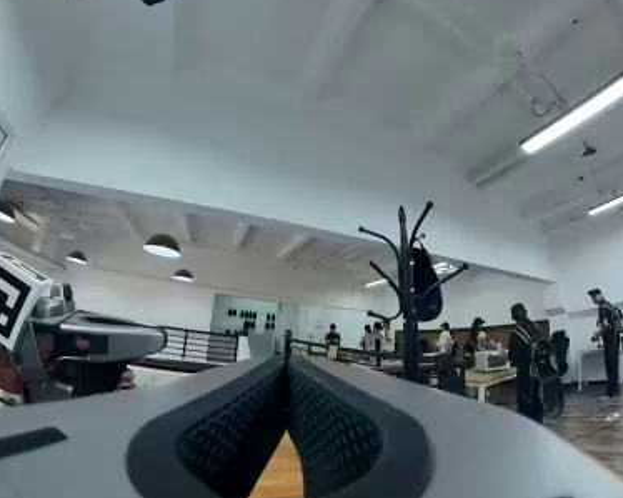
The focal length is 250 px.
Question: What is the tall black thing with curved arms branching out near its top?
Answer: It is a coat rack.

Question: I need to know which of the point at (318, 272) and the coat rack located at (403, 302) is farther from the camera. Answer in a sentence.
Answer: The point at (318, 272) is deeper.

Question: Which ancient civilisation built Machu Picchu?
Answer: Machu Picchu was built by the Inca in the fifteenth century.

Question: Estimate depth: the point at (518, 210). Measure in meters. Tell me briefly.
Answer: About 3.80 meters.

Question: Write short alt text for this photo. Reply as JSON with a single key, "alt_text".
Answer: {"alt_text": "Wrist-level view past dark gripper fingers into a large white-walled room with people standing in the background"}

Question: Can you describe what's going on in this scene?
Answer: The view looks past a gripper with dark textured fingers into a large, bright room with white walls and a high ceiling. Several people stand in the background, some near tables, and a second device with a black-and-white marker is visible on the left. Dome-shaped lamps and long strip lights hang overhead.

